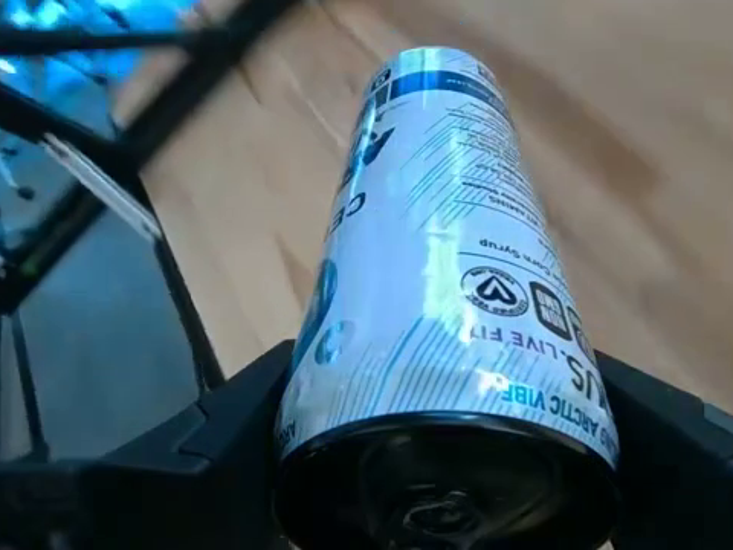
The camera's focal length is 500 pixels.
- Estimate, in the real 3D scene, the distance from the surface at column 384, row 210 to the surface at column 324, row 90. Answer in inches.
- 18.0 inches
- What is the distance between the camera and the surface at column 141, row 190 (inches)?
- 25.4 inches
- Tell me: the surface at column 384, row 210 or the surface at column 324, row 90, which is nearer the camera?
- the surface at column 384, row 210
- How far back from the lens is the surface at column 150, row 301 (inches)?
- 24.2 inches
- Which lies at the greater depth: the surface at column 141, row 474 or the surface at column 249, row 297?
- the surface at column 249, row 297
